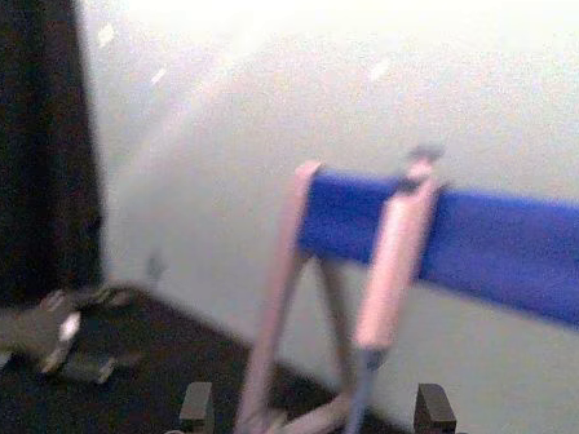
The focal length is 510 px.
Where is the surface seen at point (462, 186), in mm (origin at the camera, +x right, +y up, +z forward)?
(153, 27, 453)

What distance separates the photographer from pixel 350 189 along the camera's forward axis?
1.327 ft

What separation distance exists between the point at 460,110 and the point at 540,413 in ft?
0.879

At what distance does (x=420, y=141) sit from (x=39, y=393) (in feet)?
1.653

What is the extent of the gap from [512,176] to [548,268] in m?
0.150

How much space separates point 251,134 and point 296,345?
277 millimetres

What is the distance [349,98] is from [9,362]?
397 millimetres

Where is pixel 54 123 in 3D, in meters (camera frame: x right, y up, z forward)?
(-0.443, 0.177, 0.967)

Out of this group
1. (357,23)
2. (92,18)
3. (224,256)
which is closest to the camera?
(357,23)

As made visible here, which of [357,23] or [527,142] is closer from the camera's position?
[527,142]

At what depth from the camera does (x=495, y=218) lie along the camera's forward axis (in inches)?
12.40

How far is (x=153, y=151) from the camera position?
853 mm

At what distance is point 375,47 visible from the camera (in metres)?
0.504

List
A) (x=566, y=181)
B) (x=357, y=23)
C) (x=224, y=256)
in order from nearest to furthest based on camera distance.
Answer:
(x=566, y=181)
(x=357, y=23)
(x=224, y=256)

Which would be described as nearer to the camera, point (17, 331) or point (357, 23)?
point (17, 331)

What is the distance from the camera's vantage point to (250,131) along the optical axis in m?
0.664

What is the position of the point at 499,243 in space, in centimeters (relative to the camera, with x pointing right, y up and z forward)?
(12.9, -1.6, 31.1)

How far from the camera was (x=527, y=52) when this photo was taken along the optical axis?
39.8 centimetres

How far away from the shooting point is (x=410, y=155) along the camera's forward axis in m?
0.489

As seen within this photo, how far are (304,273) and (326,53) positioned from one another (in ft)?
0.831

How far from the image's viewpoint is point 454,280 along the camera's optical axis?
328 millimetres

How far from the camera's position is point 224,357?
2.201 ft

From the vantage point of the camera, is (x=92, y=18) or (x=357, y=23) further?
(x=92, y=18)
